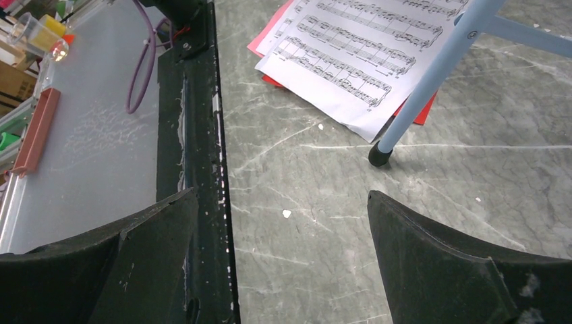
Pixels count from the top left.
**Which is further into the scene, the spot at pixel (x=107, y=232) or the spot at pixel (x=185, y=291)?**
I think the spot at pixel (x=185, y=291).

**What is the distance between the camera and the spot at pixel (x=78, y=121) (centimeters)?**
About 60.0 centimetres from the camera.

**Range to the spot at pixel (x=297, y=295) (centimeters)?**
It's roughly 28.6 centimetres from the lens.

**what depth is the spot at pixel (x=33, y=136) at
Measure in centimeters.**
I'd say 63.2 centimetres.

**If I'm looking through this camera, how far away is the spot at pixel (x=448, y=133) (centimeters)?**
Approximately 27.8 centimetres.

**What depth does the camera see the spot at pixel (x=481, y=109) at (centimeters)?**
I'd estimate 27.2 centimetres.

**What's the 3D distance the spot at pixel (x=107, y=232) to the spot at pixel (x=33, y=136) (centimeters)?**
Roughly 74.6 centimetres.

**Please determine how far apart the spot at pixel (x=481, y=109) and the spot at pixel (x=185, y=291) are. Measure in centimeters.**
That's roughly 37.1 centimetres.

